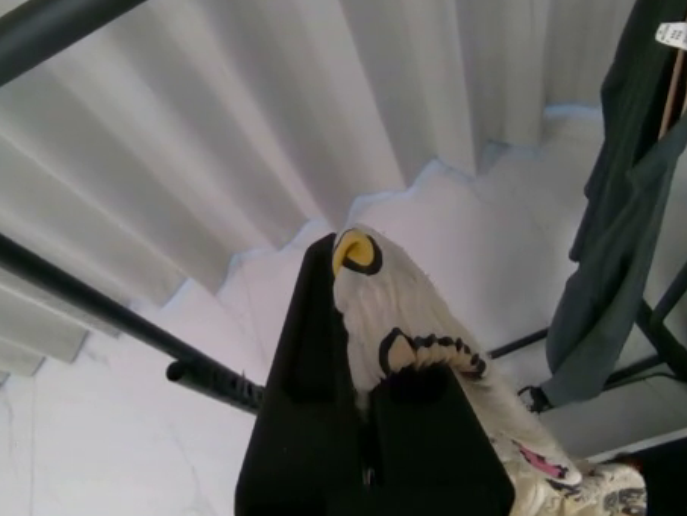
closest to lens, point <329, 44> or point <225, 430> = Point <329, 44>.
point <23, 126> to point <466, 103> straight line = 0.962 metres.
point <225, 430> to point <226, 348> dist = 0.230 metres.
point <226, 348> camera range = 1.405 metres.
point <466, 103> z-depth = 1.200 metres.
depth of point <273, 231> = 1.437 metres.
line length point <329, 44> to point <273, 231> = 0.578 metres.
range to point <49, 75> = 0.874 metres.
